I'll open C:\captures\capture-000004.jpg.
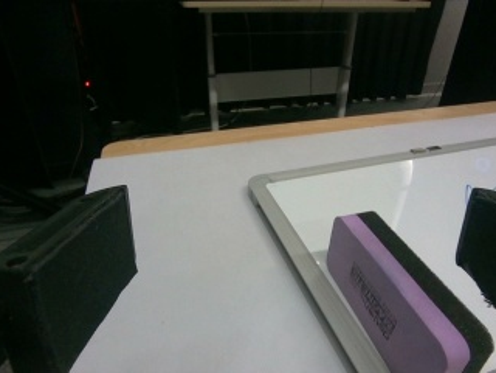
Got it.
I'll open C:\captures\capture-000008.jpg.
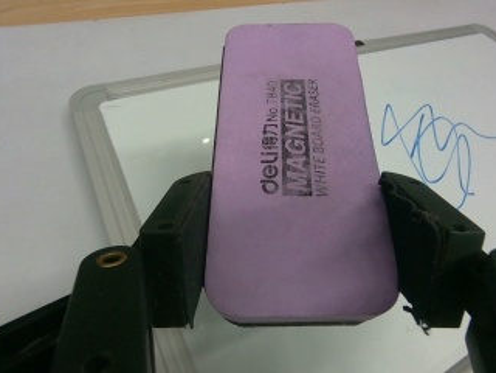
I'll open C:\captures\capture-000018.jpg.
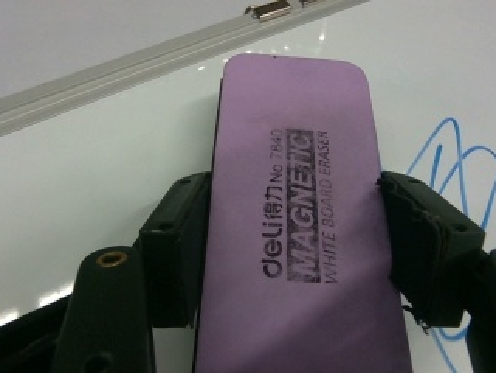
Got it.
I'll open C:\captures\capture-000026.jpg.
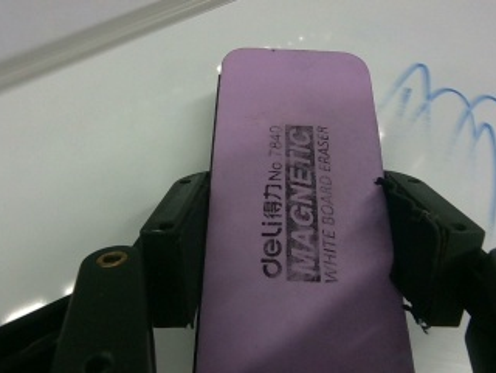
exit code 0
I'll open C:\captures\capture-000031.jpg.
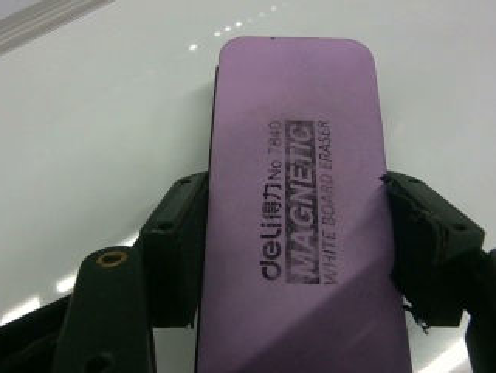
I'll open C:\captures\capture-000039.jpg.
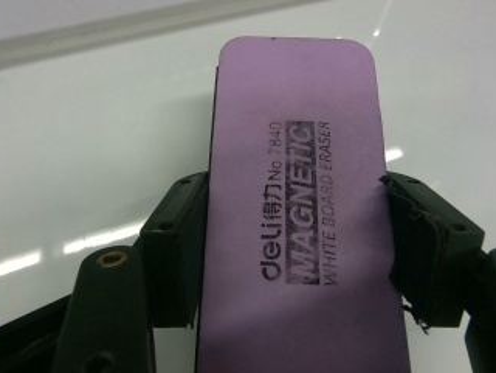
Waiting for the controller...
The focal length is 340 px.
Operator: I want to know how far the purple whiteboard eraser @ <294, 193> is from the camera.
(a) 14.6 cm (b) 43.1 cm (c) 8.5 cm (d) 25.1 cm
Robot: (c) 8.5 cm
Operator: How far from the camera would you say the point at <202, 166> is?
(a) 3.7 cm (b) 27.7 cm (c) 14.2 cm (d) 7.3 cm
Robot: (c) 14.2 cm
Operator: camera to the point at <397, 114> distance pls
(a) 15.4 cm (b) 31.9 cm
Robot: (a) 15.4 cm
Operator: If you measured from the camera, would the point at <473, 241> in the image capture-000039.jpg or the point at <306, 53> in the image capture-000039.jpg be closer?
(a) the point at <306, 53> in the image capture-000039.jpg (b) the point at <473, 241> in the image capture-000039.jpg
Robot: (b) the point at <473, 241> in the image capture-000039.jpg
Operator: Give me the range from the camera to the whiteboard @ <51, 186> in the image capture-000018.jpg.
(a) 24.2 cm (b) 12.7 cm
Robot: (b) 12.7 cm
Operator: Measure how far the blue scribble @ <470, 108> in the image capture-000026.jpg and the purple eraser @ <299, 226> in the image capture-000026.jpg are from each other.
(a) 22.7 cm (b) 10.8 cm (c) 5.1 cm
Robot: (b) 10.8 cm
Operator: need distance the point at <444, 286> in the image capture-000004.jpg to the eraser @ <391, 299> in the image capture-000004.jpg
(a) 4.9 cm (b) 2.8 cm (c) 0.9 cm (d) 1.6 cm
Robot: (b) 2.8 cm
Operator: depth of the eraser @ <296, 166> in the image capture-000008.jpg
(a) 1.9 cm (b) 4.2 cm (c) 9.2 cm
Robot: (c) 9.2 cm
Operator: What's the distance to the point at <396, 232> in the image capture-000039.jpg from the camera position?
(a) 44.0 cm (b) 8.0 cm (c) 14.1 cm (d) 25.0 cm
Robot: (b) 8.0 cm
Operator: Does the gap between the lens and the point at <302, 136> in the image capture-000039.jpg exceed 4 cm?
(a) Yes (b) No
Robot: (a) Yes
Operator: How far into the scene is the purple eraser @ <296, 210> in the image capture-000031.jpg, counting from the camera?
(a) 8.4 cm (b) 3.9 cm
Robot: (a) 8.4 cm
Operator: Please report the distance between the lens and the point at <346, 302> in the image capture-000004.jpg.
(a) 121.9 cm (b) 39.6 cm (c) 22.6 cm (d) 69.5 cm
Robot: (c) 22.6 cm
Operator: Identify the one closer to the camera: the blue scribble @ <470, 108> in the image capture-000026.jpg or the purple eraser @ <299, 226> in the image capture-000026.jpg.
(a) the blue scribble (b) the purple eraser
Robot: (b) the purple eraser
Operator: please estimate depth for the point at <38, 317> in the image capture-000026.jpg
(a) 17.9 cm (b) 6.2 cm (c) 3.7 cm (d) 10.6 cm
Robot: (b) 6.2 cm
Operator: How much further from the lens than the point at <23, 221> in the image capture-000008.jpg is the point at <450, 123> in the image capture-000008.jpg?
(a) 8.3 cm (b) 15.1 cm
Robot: (a) 8.3 cm
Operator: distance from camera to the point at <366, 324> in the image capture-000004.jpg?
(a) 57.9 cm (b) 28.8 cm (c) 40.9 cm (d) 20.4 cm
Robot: (d) 20.4 cm
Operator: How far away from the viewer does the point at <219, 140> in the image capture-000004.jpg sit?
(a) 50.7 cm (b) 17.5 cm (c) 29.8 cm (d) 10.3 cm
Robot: (a) 50.7 cm
